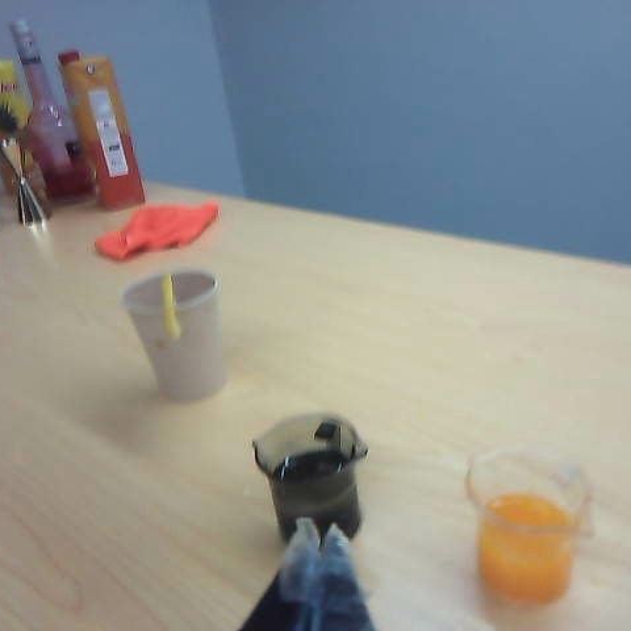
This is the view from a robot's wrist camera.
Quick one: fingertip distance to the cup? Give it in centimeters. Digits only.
23.8
